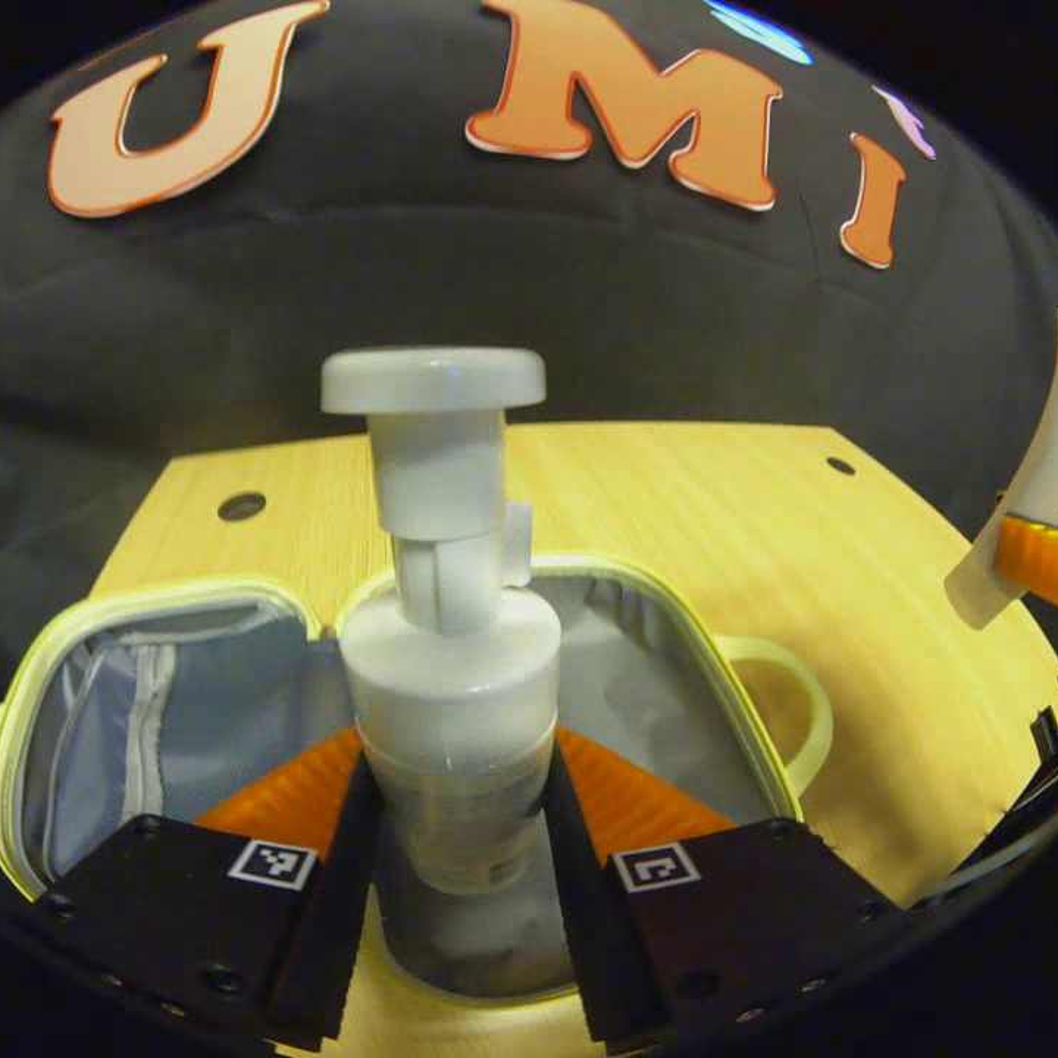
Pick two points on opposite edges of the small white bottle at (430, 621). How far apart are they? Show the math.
True size: about 4.5 cm
Endpoints: (344, 627), (554, 613)
Size in pixels = sqrt((554 - 344)^2 + (627 - 613)^2) = 210 px
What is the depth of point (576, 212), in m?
0.362
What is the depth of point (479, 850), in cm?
10.8
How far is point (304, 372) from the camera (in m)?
0.490
